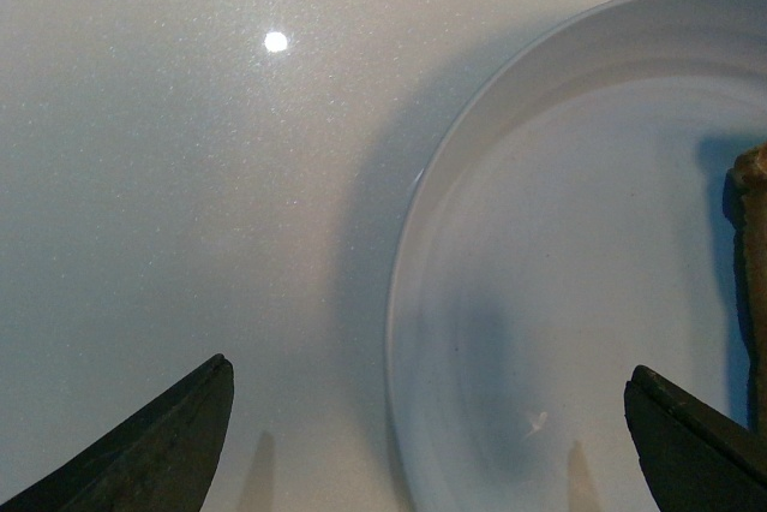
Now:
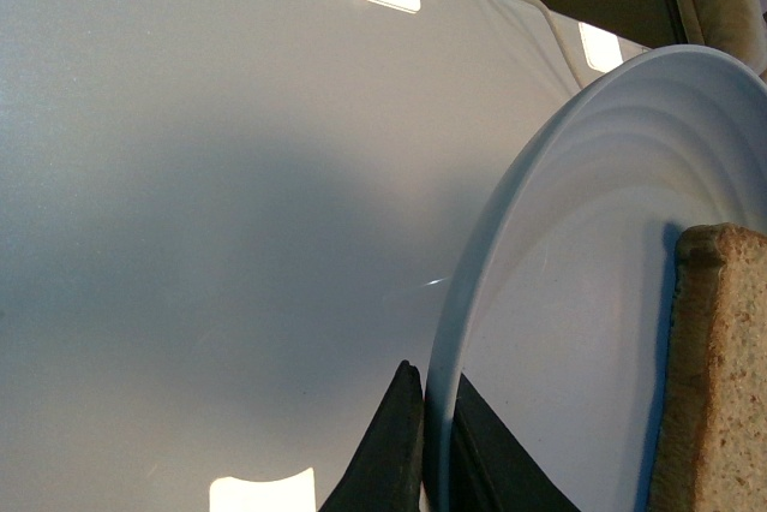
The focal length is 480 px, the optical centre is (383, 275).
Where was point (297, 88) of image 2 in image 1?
out of view
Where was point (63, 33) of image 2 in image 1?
out of view
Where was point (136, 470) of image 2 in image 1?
out of view
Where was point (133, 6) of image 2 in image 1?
out of view
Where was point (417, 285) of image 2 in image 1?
out of view
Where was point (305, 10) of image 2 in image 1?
out of view
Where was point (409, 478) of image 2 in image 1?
on the gripper
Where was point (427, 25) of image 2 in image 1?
out of view
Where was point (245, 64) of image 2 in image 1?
out of view
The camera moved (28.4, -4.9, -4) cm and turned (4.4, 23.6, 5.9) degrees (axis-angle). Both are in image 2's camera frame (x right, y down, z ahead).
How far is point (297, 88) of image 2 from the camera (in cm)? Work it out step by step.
Same point in image 1: out of view, so can't triangulate
Depth by eye ≈ 37.3 cm
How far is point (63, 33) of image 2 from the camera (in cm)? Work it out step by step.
Same point in image 1: out of view, so can't triangulate
Depth by eye ≈ 30.0 cm
